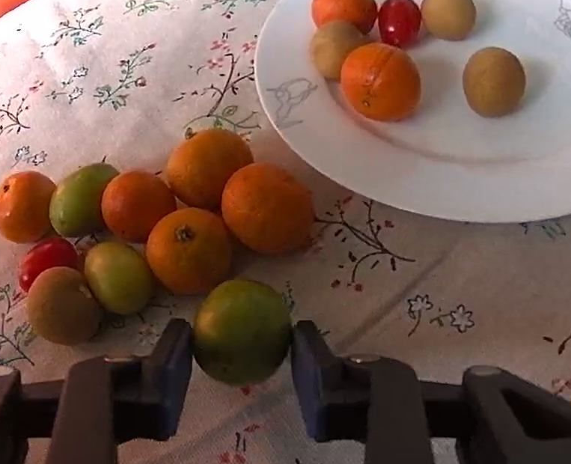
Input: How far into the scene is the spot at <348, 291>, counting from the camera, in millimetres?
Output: About 194 mm
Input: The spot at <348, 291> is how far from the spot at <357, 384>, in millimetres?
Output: About 95 mm
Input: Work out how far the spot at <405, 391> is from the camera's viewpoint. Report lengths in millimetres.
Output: About 87 mm
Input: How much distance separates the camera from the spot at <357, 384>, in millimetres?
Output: About 99 mm
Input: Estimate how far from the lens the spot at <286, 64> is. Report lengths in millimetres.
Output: About 249 mm
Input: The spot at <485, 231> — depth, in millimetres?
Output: About 196 mm
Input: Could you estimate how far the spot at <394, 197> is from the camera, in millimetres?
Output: About 196 mm
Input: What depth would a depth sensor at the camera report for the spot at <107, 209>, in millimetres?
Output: About 209 mm
